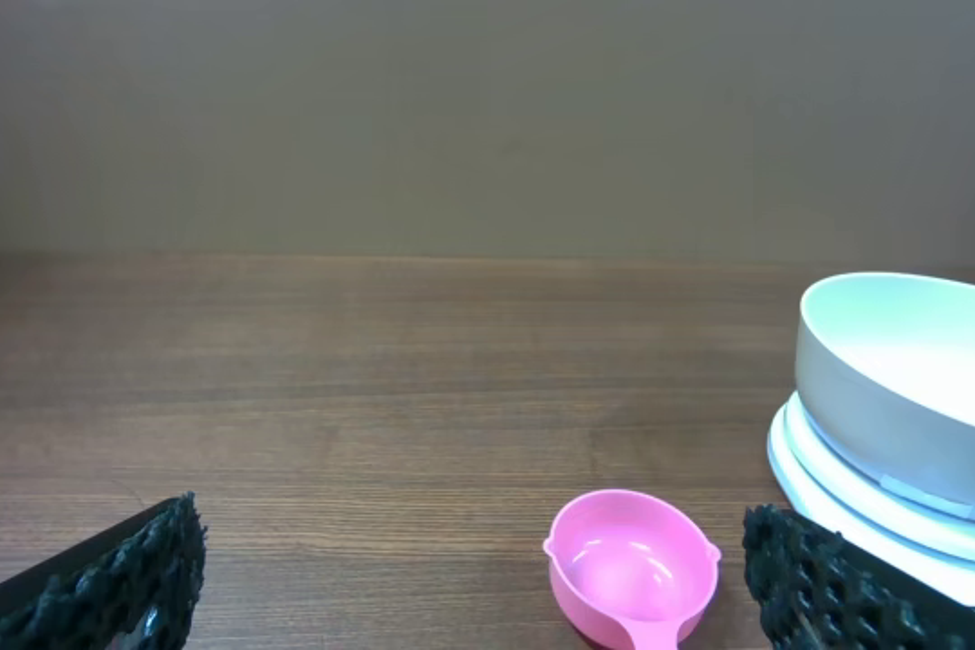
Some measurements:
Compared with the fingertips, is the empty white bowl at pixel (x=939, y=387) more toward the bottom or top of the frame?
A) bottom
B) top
B

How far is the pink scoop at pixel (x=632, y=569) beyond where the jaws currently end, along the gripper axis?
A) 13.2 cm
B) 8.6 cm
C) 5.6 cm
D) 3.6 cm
A

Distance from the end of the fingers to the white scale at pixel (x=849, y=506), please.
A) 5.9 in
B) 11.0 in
B

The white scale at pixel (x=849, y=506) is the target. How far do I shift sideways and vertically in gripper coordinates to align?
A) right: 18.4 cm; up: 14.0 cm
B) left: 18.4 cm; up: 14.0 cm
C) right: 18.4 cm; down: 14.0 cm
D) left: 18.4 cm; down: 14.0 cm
C

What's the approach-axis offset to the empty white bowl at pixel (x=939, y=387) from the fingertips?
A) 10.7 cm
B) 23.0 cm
B

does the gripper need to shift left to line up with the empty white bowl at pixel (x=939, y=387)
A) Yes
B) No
B

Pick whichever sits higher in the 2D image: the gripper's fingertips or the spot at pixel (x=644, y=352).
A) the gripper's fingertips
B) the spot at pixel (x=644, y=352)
B

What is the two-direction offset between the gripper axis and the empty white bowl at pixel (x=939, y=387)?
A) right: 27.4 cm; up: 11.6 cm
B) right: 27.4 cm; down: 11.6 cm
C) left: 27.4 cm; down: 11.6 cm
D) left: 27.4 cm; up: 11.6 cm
B

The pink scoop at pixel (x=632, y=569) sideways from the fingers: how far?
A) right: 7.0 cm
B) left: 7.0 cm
A

